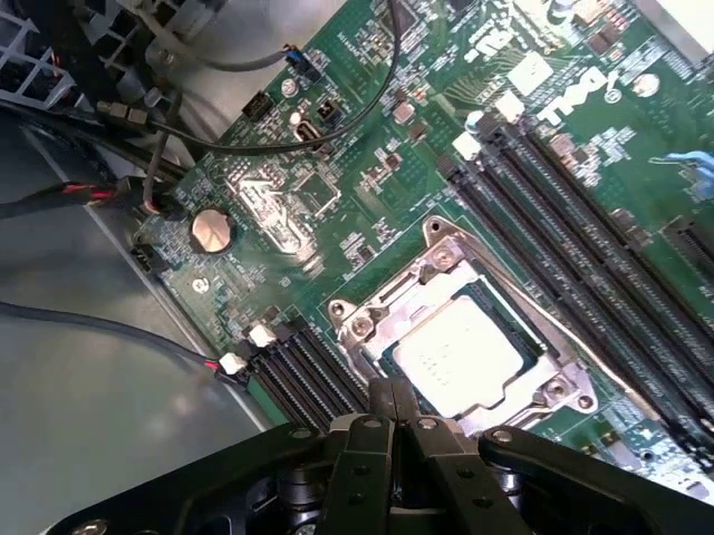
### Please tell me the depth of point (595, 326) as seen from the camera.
about 172 millimeters

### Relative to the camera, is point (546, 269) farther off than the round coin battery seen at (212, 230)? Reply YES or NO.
NO

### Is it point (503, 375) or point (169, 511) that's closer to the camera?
point (169, 511)

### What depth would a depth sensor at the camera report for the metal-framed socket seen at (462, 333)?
about 180 millimeters

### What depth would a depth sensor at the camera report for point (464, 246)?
about 180 millimeters

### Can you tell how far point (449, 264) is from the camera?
about 180 millimeters

